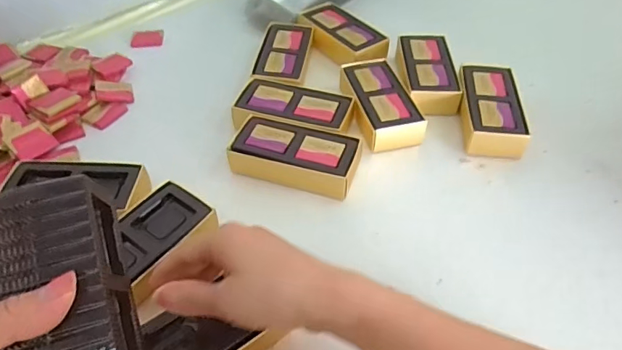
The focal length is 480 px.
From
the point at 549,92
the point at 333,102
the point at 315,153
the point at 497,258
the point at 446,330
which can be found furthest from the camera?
the point at 549,92

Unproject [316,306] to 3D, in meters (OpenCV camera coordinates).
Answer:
(0.003, 0.074, 0.271)

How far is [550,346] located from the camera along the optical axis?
0.352 metres

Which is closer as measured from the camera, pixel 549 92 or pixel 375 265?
pixel 375 265

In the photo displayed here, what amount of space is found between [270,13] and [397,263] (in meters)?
0.380

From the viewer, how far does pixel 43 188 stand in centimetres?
23.8

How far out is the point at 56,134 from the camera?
493 mm

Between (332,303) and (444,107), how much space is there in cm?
30.6

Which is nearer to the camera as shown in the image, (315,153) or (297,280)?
(297,280)

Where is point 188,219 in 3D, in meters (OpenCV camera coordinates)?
(-0.101, 0.037, 0.396)

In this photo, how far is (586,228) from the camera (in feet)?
1.391

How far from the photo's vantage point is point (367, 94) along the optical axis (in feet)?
1.630

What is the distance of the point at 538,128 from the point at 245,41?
365mm

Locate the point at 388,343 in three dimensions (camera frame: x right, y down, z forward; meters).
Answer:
(0.042, 0.092, 0.265)

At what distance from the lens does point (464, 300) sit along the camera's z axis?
37.4 cm

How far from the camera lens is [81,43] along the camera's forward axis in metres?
0.625

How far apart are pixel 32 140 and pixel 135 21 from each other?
0.265m

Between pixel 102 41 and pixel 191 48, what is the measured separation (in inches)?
4.91

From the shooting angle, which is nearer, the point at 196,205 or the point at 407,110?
the point at 196,205

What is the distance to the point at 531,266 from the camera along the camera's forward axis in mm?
396

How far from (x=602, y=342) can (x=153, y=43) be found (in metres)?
0.580

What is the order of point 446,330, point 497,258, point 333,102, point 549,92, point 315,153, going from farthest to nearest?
point 549,92, point 333,102, point 315,153, point 497,258, point 446,330

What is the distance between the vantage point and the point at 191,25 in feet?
2.141
